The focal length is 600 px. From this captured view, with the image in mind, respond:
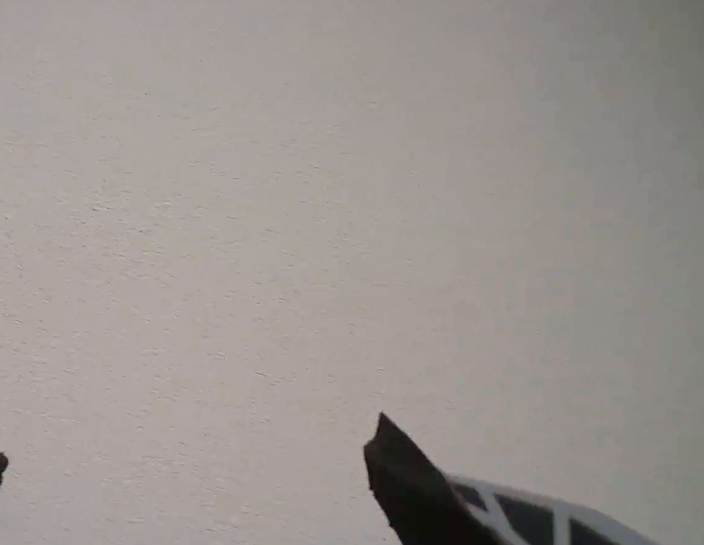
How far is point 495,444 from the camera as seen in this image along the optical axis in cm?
66.1

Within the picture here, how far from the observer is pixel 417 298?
0.663 m

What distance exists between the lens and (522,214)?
0.784 metres

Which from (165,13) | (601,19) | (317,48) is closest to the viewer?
(165,13)

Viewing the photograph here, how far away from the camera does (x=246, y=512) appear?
0.501m

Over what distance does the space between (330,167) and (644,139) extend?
1.889 feet

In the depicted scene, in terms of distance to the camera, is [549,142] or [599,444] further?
[549,142]

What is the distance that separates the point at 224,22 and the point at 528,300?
1.537 feet

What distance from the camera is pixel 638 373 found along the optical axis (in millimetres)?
812

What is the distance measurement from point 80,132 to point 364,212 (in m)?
0.306

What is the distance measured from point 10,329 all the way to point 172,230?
17.6cm

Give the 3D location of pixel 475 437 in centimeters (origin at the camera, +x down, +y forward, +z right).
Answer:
(16.9, 64.9, 13.3)

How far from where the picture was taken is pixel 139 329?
499 mm

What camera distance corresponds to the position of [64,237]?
488 millimetres

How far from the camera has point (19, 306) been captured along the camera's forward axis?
0.451m

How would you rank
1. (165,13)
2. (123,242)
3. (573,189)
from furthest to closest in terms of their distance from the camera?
(573,189) → (165,13) → (123,242)

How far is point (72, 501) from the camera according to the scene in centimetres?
42.9

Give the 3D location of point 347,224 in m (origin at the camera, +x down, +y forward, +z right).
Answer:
(-0.052, 0.646, -0.001)

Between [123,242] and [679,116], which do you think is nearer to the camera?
[123,242]

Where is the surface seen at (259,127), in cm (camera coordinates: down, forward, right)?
(-15.4, 62.7, -9.0)

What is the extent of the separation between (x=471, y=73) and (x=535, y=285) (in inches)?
11.17

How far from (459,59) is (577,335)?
375 millimetres

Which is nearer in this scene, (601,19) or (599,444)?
(599,444)
